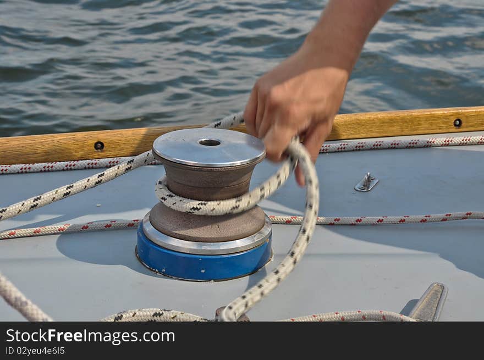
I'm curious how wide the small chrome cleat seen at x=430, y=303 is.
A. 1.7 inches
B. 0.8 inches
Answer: B.
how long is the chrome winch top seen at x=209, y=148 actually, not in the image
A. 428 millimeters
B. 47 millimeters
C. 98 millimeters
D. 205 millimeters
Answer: C.
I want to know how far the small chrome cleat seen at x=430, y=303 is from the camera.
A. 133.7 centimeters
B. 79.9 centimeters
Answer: B.
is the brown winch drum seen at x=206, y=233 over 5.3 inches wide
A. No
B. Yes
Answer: A.
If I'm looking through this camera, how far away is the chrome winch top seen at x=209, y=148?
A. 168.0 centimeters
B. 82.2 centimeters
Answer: B.
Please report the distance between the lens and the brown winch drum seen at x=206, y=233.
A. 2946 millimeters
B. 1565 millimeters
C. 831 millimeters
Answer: C.
